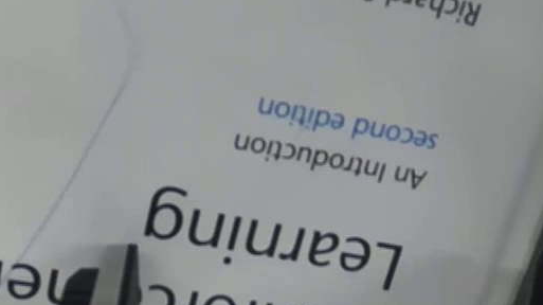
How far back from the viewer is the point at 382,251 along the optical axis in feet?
0.551

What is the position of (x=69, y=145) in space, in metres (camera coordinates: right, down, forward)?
(-0.042, -0.001, 0.146)

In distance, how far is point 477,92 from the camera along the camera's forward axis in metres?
0.163

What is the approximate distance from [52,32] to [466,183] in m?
0.096

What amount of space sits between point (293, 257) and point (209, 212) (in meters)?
0.022

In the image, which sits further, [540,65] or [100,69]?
[540,65]

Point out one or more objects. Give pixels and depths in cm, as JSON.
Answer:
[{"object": "white book", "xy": [30, 76], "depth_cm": 14.1}]

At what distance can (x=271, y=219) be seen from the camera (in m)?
0.160

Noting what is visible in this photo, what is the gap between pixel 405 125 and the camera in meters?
0.161

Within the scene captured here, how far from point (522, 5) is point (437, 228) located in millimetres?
51

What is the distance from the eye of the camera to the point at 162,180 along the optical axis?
0.499 ft

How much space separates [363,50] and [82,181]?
6.5cm

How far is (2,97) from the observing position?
5.53 inches

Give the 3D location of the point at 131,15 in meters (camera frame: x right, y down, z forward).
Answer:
(-0.028, -0.027, 0.142)

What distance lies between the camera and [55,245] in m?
0.150

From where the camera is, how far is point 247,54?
14.9 cm
